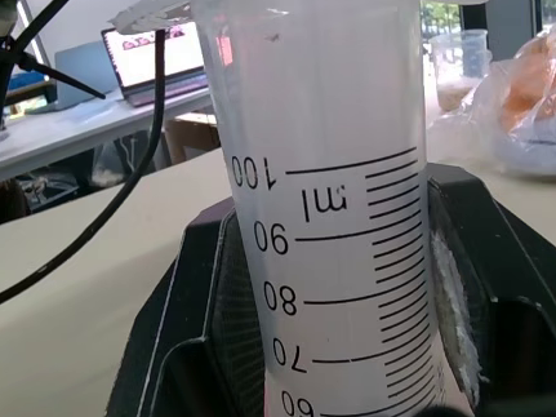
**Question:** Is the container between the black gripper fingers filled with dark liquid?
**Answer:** No, there is no dark liquid visible in it.

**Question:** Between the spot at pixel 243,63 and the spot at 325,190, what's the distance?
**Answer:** About 2.1 cm

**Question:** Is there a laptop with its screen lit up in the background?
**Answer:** Yes, there is.

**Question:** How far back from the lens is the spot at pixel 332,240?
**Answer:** About 7.3 cm

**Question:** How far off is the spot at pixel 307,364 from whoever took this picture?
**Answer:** About 8.2 cm

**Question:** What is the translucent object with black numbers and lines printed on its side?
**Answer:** A plastic measuring cup

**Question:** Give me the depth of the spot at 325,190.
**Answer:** About 7.1 cm

